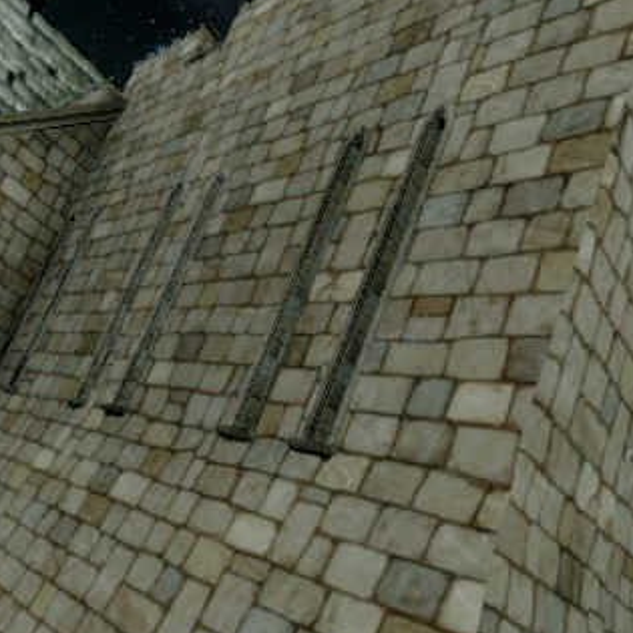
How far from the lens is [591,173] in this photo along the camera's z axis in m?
5.45

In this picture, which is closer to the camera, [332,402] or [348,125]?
[332,402]

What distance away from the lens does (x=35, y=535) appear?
670 centimetres

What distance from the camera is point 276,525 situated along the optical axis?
513 centimetres

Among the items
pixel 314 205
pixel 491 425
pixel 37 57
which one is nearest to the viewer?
pixel 491 425

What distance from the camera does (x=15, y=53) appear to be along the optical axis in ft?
54.9

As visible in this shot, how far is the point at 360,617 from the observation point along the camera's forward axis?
4.23 m

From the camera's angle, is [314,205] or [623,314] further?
[314,205]

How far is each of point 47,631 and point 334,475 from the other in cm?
325

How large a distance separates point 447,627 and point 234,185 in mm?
6179

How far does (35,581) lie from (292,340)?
373 cm

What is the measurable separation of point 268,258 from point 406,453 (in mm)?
3130

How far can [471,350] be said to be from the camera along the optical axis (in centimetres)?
518

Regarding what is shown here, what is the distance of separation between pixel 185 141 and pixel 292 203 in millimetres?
3464

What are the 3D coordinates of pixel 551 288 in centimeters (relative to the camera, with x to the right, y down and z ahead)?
(162, -16, 510)

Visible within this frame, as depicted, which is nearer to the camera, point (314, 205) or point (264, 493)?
point (264, 493)

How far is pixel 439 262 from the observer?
5848mm

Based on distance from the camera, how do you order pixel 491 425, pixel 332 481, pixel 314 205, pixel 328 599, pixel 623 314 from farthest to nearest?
1. pixel 314 205
2. pixel 623 314
3. pixel 332 481
4. pixel 491 425
5. pixel 328 599

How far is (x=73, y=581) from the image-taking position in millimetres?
5839

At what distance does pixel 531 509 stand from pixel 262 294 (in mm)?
3520

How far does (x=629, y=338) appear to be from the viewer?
5886 mm

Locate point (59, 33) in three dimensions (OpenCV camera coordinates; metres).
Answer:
(-7.75, -8.43, 19.26)

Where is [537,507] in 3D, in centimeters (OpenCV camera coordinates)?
(150, 135, 474)
